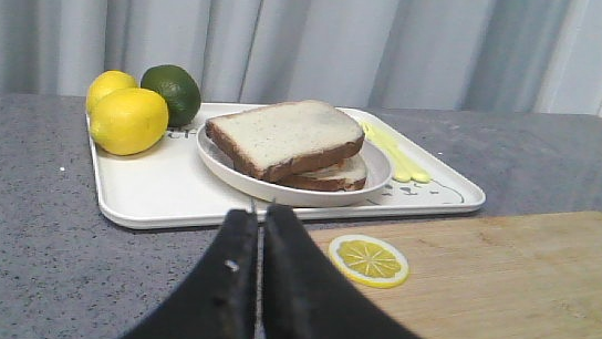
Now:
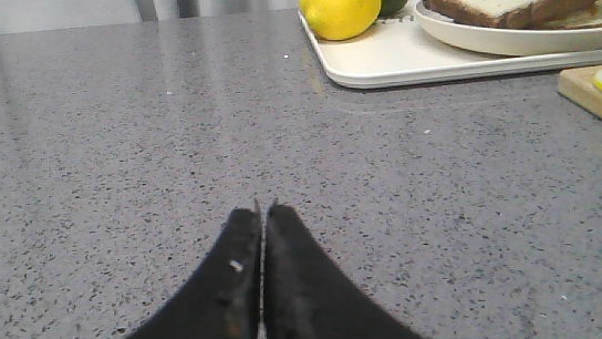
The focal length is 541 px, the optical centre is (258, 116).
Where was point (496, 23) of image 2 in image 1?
[261, 175]
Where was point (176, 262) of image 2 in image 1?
out of view
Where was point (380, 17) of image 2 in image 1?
[168, 128]
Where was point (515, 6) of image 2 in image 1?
[278, 159]
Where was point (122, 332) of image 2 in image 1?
out of view
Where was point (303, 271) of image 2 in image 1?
on the gripper
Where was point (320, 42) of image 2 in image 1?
[102, 157]
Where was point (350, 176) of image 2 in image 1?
out of view
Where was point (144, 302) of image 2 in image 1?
out of view
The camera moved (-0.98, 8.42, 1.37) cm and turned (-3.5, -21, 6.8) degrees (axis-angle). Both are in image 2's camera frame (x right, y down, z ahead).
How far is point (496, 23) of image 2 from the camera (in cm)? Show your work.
In image 1: (261, 175)
Lens distortion: small
With the camera's turn undone = (261, 175) rotated by (3.5, 21, -6.8) degrees = (474, 131)
Disparity in y = 131 - 23 = 108 px
Pixels from centre = 131 - 116 = 15 px
Depth = (focal length * move down - pixels from centre * move ahead) / disparity = (541 * 8.42 - 15 * 1.37) / 108 = (4555.22 - 20.55) / 108 = 4534.67 / 108 = 42.0 cm
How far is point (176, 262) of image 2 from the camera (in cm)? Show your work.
In image 1: out of view, so can't triangulate
Depth ≈ 24.9 cm
